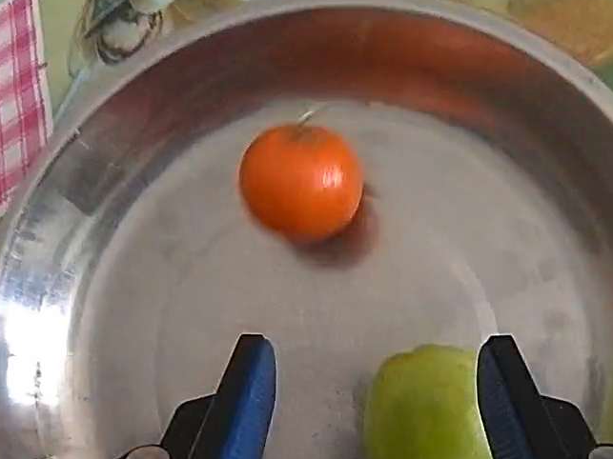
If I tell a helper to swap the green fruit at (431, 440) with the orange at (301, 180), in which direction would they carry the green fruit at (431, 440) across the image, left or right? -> left
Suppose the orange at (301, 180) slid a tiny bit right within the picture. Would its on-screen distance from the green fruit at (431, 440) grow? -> no
